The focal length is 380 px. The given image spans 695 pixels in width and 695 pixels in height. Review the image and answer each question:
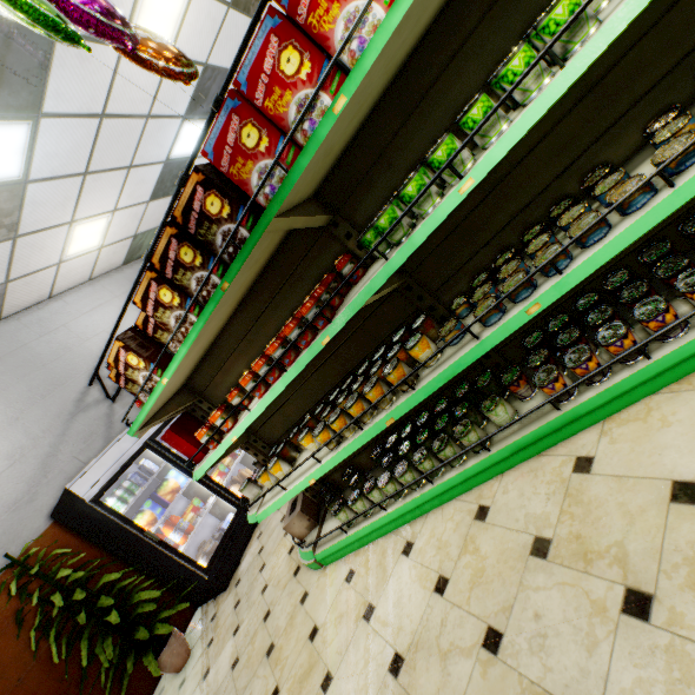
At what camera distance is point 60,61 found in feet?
12.7

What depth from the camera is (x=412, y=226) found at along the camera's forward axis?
1.73m

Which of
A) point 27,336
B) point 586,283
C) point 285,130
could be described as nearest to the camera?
point 285,130

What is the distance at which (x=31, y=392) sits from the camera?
18.5 ft

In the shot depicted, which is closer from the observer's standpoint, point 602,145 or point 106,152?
point 602,145

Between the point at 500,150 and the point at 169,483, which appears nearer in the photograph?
the point at 500,150

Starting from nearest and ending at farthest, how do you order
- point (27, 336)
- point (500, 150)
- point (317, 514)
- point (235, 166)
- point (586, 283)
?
1. point (500, 150)
2. point (235, 166)
3. point (586, 283)
4. point (317, 514)
5. point (27, 336)

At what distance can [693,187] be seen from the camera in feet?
4.36

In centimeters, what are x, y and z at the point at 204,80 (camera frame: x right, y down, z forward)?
(-234, -436, 607)

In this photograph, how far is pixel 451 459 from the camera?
2.31m

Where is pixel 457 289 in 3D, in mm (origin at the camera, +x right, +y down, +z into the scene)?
(687, -366, 2340)

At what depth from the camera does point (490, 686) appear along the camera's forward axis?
60.5 inches

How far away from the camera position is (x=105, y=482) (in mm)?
4734

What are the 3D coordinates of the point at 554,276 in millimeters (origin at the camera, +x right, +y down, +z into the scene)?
(921, -319, 1667)

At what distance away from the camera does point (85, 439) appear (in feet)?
18.7

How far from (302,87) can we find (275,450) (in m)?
2.71

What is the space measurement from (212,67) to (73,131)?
2.62m

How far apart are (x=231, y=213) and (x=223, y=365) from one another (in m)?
1.58

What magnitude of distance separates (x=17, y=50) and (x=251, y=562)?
19.3ft

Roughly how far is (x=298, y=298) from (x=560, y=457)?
1.84 metres

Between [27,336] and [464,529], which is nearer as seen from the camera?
[464,529]

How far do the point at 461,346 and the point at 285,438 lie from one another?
2006 millimetres

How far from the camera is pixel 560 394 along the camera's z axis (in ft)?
6.28
